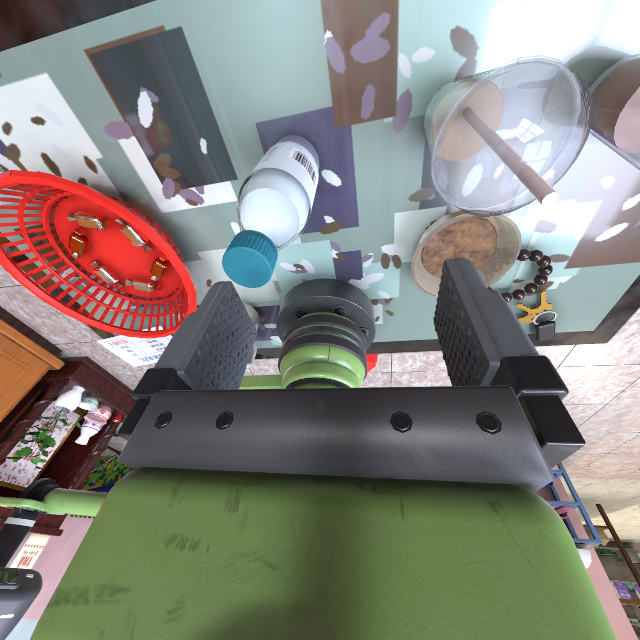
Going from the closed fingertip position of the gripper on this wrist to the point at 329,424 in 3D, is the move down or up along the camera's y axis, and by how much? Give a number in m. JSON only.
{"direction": "down", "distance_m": 0.033}

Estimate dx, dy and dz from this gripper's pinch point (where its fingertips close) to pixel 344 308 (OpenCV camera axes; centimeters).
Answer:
(3.2, -0.9, 29.3)

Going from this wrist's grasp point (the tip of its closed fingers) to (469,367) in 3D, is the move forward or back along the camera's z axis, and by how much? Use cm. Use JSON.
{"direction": "back", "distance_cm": 4.5}

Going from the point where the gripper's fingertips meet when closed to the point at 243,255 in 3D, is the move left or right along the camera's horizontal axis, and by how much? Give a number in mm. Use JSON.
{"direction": "left", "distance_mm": 54}

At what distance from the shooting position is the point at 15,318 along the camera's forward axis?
1350mm

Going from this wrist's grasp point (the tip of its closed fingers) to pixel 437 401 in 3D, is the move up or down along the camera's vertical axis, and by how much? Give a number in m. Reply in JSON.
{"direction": "down", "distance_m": 0.028}

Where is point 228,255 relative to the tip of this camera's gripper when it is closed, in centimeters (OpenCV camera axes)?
(-6.4, -3.0, 3.1)

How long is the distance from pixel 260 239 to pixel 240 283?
0.106 ft

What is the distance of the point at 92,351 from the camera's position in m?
1.528

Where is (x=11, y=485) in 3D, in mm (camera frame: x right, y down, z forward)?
(-1661, 891, 1423)

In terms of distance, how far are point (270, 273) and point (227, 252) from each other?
0.028 metres

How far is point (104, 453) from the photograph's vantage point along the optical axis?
10.114 ft

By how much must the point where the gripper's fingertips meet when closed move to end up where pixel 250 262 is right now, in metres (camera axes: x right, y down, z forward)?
(-0.051, -0.027, 0.034)

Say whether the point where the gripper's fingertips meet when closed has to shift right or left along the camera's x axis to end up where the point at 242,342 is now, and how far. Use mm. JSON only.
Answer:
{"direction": "left", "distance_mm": 47}

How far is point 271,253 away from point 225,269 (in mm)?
31

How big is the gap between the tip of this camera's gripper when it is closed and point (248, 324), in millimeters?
48

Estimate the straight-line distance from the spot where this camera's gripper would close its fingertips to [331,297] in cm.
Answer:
28.2

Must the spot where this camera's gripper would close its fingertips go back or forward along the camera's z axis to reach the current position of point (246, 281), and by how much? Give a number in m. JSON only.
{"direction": "forward", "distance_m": 0.045}

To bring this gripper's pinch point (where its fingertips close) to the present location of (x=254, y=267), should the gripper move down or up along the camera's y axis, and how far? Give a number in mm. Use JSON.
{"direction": "up", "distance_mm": 24}

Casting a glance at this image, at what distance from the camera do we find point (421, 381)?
1489 millimetres
